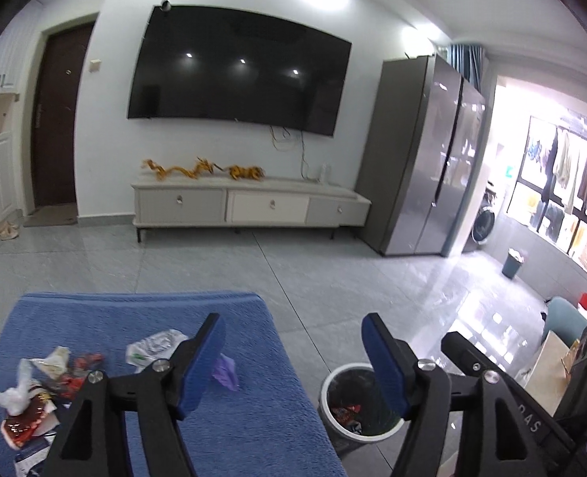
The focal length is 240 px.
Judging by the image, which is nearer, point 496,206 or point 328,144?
point 328,144

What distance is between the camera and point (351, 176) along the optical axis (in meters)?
2.177

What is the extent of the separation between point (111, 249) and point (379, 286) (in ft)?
5.989

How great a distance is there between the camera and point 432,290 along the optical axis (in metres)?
1.625

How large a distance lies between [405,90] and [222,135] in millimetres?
1475

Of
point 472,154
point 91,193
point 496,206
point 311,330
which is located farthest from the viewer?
point 496,206

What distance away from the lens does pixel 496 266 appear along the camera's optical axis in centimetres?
251.3

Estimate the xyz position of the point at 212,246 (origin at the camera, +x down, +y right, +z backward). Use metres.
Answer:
(0.049, -0.552, -1.598)

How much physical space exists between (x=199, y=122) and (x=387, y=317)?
174.2cm

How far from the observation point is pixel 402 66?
1520 mm

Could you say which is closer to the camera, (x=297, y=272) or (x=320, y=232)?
(x=297, y=272)

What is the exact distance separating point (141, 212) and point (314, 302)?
1204 millimetres

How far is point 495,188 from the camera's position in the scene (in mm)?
2357

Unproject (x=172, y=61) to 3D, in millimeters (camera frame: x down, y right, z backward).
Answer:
(-1181, -791, -1136)

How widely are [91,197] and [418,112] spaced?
255.1 centimetres

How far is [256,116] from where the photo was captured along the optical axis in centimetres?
156.9

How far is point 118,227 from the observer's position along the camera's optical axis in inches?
60.23

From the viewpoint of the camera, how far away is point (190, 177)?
59.84 inches

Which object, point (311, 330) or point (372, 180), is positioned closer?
point (311, 330)

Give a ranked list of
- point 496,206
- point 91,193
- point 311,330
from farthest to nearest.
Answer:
point 496,206
point 91,193
point 311,330

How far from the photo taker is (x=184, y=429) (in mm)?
221

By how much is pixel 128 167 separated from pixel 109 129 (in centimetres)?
33.6

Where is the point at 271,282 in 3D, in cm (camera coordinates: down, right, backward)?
(25.1, -12.5, -137.7)
